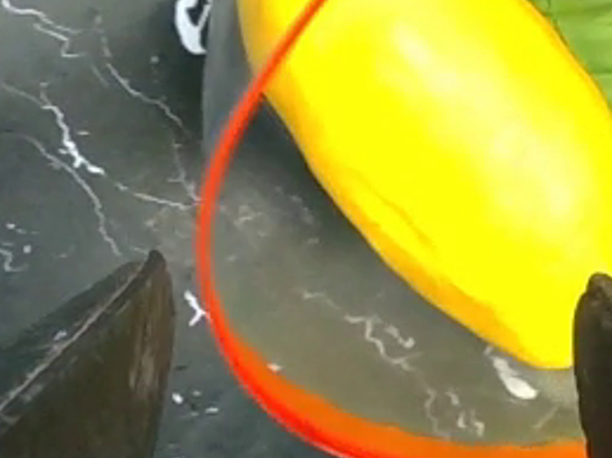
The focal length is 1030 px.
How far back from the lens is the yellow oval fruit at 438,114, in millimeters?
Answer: 192 millimeters.
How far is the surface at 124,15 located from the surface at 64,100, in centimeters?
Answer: 3.3 centimeters.
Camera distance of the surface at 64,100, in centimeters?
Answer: 33.1 centimeters.
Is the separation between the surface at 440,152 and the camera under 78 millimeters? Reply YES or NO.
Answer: NO.
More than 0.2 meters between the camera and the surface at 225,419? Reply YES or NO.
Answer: YES.
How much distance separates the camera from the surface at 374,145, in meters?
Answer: 0.197 meters.
